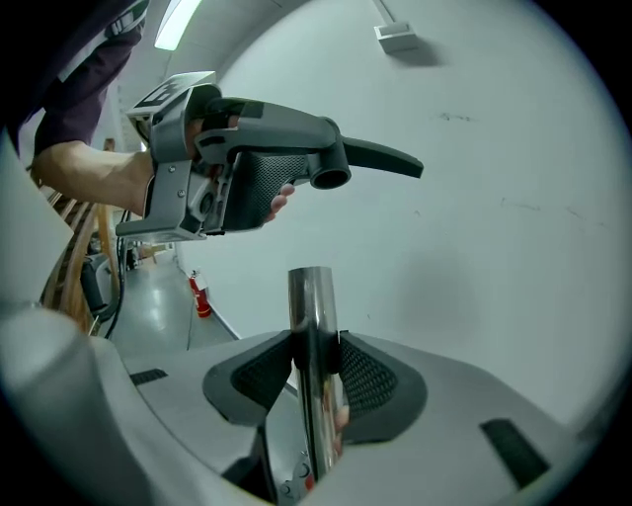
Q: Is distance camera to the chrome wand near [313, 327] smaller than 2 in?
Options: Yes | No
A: No
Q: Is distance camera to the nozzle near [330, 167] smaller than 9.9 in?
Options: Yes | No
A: Yes
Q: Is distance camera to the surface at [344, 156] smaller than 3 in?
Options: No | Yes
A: No
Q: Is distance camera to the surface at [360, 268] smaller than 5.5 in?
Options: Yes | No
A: No
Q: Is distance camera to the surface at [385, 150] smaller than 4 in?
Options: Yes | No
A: No
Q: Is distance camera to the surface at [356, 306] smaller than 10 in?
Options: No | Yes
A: No
